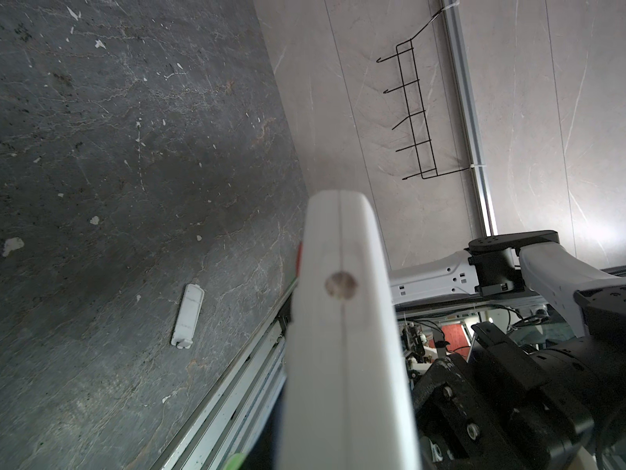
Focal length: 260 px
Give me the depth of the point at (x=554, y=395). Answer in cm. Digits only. 12.3
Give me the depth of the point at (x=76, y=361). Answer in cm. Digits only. 21.2
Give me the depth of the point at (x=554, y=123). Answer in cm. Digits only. 60.8
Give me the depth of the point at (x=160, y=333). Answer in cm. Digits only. 27.3
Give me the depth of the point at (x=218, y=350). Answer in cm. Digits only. 33.7
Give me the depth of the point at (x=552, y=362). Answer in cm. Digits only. 16.4
